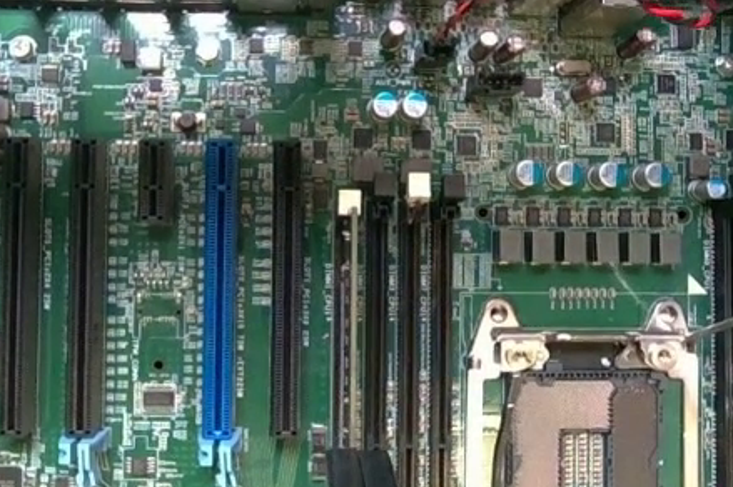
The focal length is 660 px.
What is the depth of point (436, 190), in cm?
20.7
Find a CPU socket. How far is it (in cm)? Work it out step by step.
Pixel: (586, 437)
Endpoints: (465, 437), (698, 437)
Size in the image = 698 - 465 = 233 px
True size ≈ 7.7 cm
Depth = focal length × true size / size in the image = 660 × 7.7 / 233 = 21.8 cm
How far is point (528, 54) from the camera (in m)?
0.214
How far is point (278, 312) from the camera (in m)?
0.198
